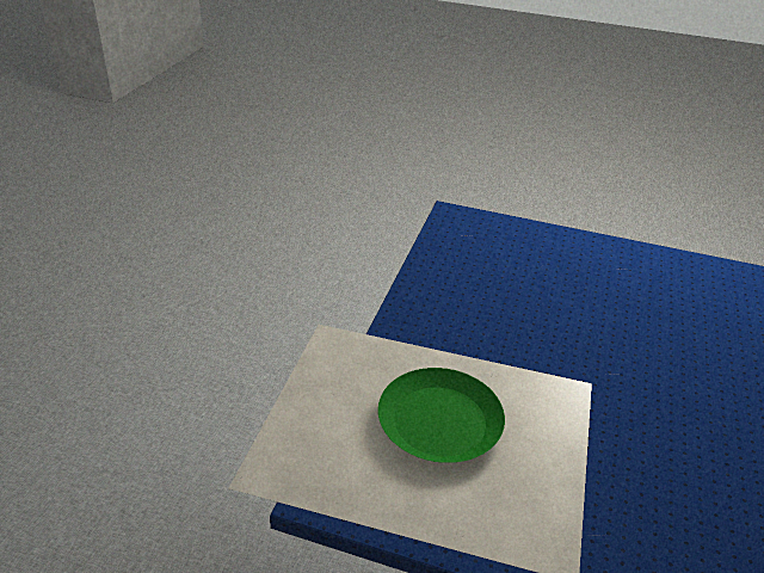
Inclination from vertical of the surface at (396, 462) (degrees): 90 deg
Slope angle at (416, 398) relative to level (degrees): 1 deg
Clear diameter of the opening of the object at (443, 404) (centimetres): 18 centimetres
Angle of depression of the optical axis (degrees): 37 deg
